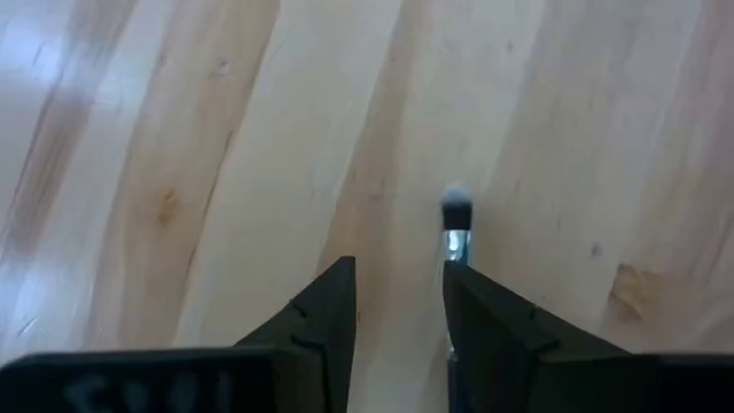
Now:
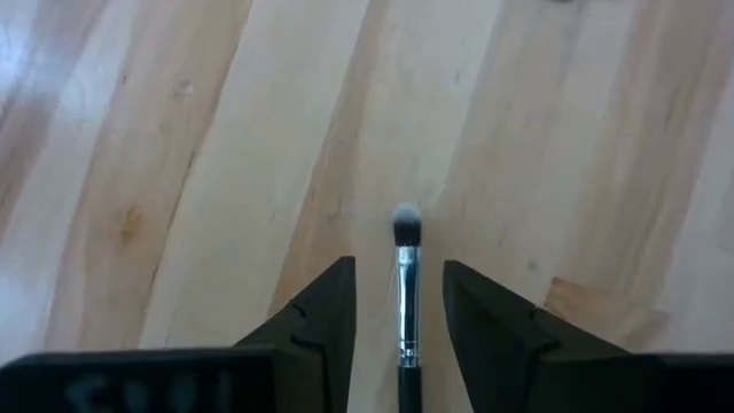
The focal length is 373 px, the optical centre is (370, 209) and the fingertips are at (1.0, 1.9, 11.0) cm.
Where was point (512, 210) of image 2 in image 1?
[572, 190]
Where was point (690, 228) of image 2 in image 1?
out of view
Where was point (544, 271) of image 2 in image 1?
[609, 257]
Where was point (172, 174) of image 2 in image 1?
[209, 156]
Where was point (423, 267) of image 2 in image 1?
[474, 251]
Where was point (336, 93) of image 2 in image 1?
[377, 70]
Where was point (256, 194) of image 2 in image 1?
[294, 175]
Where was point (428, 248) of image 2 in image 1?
[479, 230]
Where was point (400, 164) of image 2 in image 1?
[448, 142]
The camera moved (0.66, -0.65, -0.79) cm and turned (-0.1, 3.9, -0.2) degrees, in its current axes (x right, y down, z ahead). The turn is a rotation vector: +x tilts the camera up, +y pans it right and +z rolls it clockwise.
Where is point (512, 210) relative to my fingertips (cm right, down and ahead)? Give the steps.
In image 1: (572, 190)
Lens distortion: small
With the camera's turn undone = (572, 190) rotated by (0.1, -3.9, 0.2) degrees = (540, 191)
Shift in x = 540 - 512 = 28 px
Pixels from centre = 540 - 370 = 170 px
Depth = (focal length × move right - pixels from centre × move ahead) / shift = (373 × 0.66 - 170 × (-0.79)) / 28 = (246.18 - (-134.3)) / 28 = 380.48 / 28 = 13.6 cm
Right of the camera = (x - centre x) × depth / focal length = (512 - 370) × 13.6 / 373 = 5.2 cm
Down from the camera = (y - centre y) × depth / focal length = (210 - 209) × 13.6 / 373 = 0.0 cm
Offset = (right, down, depth) - fingertips = (5.2, 0.0, 13.6) - (1.0, 1.9, 11.0) = (4.2, -1.9, 2.6) cm
Between the fingers? no
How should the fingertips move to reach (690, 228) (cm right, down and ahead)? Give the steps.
In image 1: out of view, so can't triangulate
Estimated depth ≈ 12.3 cm
Right of the camera ≈ 10.7 cm
Down from the camera ≈ 0.6 cm
Offset = (right, down, depth) - fingertips = (10.7, 0.6, 12.3) - (1.0, 1.9, 11.0) = (9.7, -1.3, 1.3) cm
Between the fingers? no
